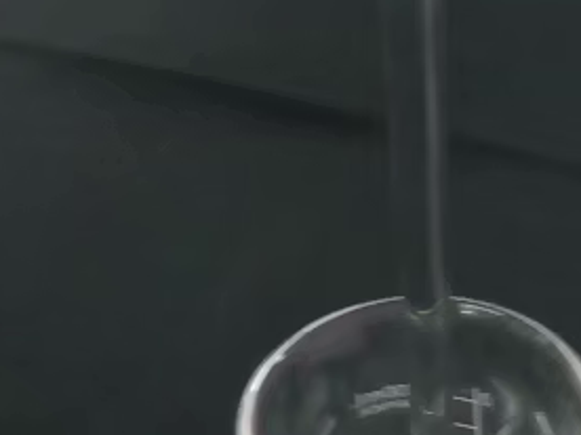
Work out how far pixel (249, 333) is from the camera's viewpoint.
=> About 40.8 cm.
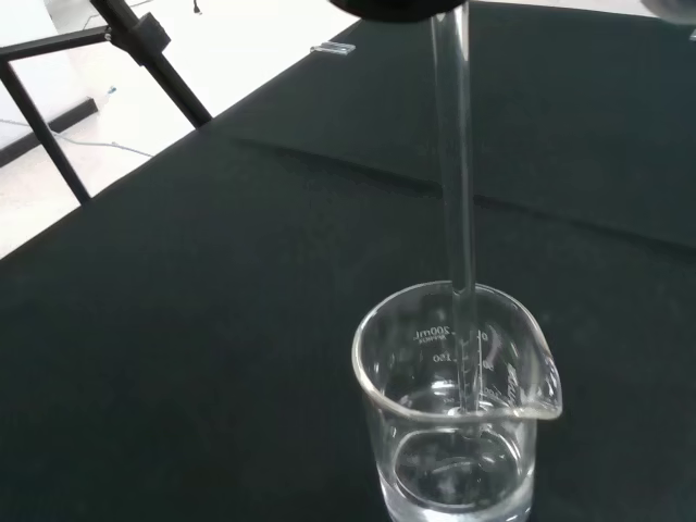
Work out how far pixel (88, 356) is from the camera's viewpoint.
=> About 39.6 cm.
